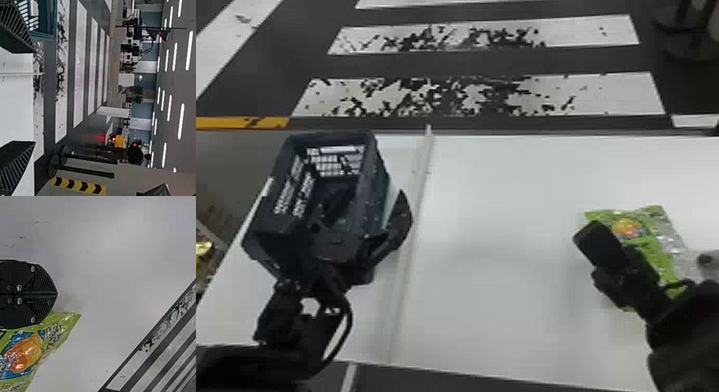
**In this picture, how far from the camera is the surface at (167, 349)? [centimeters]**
Approximately 277.1 cm.

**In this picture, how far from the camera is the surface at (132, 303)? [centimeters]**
Approximately 36.9 cm.

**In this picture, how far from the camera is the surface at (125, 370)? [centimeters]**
Approximately 225.6 cm.

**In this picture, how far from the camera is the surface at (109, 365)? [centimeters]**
Approximately 43.0 cm.

